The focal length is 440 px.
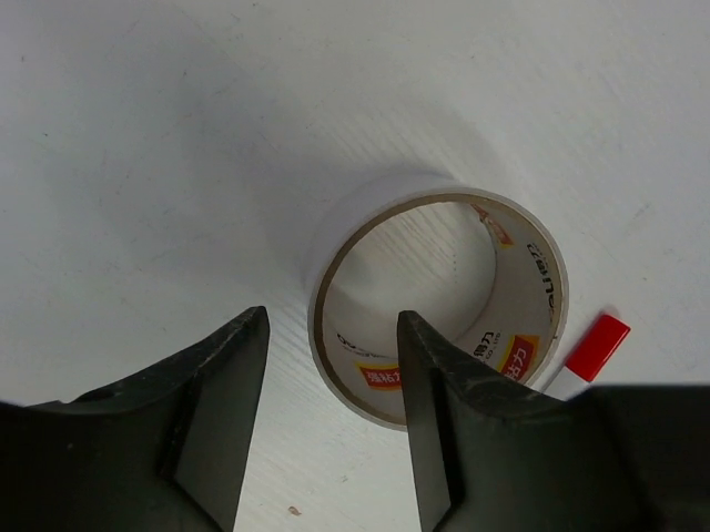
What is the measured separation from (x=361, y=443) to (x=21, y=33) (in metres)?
0.20

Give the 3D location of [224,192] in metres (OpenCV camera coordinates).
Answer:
(-0.045, -0.029, 0.162)

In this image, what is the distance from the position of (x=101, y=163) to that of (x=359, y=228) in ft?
0.32

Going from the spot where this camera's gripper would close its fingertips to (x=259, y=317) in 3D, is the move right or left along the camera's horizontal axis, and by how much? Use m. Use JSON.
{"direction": "left", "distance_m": 0.022}

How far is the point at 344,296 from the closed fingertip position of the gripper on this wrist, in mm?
31

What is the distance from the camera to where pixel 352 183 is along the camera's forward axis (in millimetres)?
166

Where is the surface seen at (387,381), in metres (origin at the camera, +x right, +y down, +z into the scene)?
(0.016, 0.043, 0.170)

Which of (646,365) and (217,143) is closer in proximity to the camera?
(217,143)

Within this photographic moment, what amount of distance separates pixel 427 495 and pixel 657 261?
16.6cm

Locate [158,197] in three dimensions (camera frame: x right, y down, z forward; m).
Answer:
(-0.069, -0.027, 0.160)

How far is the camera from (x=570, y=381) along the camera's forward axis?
197 millimetres

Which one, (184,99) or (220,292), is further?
(220,292)

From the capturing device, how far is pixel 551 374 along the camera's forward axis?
0.664ft

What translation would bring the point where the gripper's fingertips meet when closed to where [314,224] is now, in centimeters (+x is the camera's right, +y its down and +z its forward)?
(-0.7, -3.5, 2.0)

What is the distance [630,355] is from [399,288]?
0.395 feet

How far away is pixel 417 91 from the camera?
159mm

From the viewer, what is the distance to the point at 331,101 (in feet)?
0.51

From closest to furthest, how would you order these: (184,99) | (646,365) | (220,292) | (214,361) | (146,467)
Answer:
(146,467) → (214,361) → (184,99) → (220,292) → (646,365)

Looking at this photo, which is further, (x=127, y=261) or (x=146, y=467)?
(x=127, y=261)

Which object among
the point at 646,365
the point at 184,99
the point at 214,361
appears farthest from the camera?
the point at 646,365

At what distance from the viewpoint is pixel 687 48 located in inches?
6.50

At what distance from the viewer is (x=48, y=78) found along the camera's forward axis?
14.4cm

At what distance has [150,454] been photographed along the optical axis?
0.203 feet

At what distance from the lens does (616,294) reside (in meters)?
0.20

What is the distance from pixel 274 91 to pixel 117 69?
5.3cm

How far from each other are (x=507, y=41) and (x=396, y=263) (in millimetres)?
91

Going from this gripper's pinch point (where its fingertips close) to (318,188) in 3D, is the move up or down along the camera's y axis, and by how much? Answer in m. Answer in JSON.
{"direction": "up", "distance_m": 0.048}
